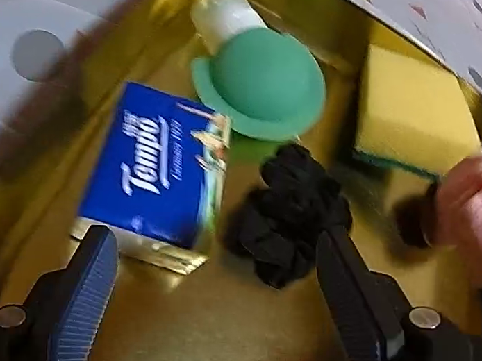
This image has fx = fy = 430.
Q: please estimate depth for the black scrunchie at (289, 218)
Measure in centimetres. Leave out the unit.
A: 17.7
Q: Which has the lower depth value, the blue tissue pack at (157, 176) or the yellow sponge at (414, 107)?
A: blue tissue pack
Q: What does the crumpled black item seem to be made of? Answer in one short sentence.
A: It seems to be made of soft, gathered fabric.
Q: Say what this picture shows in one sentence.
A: A gripper's two dark fingers reach into a gold-coloured container holding a blue Tempo pack, a green hat-shaped item, a crumpled black item and a yellow sponge, with part of a hand at the right edge.
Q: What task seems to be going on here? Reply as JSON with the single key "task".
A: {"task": "picking up or sorting small household items in a shallow gold-coloured container"}
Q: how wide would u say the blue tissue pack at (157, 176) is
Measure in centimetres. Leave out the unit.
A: 5.1
